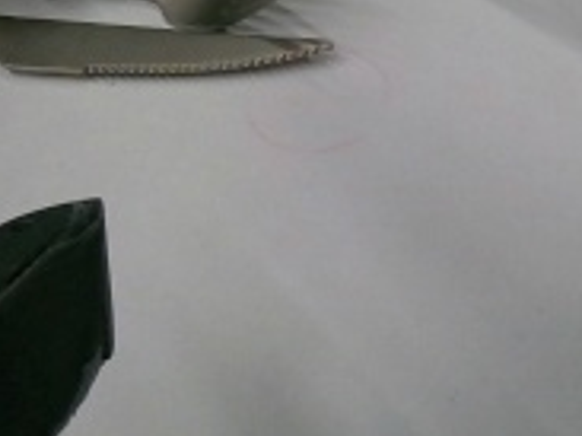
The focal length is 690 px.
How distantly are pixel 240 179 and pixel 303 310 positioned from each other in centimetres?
4.1

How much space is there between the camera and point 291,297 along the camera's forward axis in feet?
0.503

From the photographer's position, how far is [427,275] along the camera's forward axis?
0.494 feet

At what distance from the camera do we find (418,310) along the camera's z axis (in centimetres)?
14.6

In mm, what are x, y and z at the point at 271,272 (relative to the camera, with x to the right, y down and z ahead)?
(-4, 12, 158)

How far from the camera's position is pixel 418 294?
14.8 cm

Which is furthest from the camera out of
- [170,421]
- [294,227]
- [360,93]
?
[360,93]

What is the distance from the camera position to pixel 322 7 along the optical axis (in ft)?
0.683

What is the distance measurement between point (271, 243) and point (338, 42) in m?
0.070

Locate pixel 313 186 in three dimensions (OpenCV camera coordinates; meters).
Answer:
(0.006, -0.008, 0.170)

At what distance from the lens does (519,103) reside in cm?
17.4

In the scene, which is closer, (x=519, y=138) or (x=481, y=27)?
(x=519, y=138)

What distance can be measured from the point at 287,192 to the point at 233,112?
0.032m

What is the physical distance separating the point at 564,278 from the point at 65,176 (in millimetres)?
125

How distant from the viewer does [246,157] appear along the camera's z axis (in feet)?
0.585

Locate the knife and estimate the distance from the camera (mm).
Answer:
[106,49], 206 mm

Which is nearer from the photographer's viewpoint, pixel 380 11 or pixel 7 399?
pixel 7 399

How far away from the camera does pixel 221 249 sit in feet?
0.536
